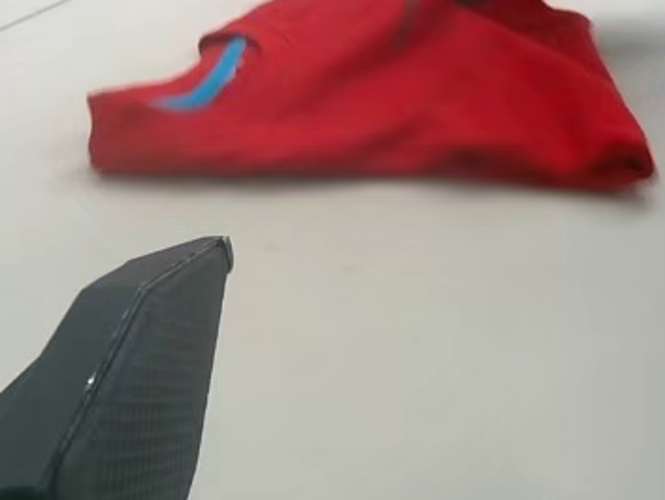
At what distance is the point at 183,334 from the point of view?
8.4cm

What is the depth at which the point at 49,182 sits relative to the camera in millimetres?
293

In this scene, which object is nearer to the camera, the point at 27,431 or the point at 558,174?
the point at 27,431

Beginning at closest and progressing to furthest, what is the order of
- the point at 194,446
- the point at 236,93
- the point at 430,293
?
the point at 194,446 → the point at 430,293 → the point at 236,93

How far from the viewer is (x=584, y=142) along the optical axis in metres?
0.29

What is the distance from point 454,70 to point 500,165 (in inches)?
2.60

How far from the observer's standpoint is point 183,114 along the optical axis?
1.011ft

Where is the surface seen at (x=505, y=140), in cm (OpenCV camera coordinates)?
(7.0, -4.4, 29.4)

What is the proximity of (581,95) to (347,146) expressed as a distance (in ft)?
0.34

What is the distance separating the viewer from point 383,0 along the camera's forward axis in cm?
36.6

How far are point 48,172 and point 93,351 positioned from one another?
0.818 ft

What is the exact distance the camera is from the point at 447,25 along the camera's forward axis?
36.1 cm

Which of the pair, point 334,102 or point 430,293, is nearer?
point 430,293

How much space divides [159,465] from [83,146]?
0.27 meters

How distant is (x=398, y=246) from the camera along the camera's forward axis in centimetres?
25.3

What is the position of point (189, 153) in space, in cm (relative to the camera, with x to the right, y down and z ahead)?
(-5.6, -3.8, 29.5)

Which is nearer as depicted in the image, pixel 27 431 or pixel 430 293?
pixel 27 431

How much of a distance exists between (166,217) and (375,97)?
4.40 inches

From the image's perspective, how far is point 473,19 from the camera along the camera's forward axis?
14.12 inches

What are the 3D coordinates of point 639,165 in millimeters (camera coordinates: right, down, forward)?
(123, -34, 285)

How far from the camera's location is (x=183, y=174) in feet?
0.97

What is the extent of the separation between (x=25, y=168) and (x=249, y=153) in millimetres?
89

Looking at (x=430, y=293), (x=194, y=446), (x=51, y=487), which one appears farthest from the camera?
(x=430, y=293)
